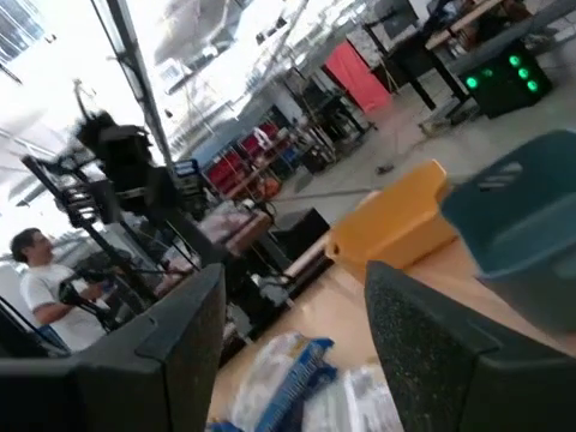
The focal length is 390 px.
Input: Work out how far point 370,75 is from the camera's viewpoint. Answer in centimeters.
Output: Around 513.3 centimeters
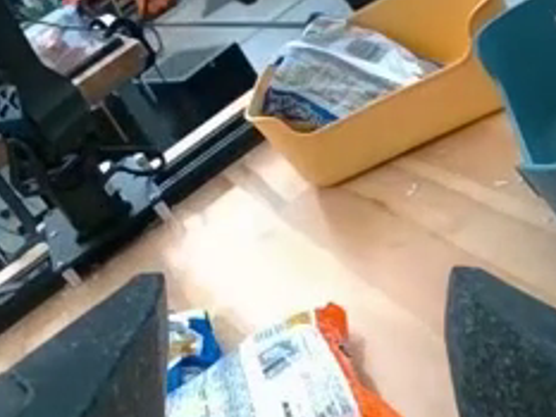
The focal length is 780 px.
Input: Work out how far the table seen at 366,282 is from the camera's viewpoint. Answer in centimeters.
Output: Around 46.9 centimeters
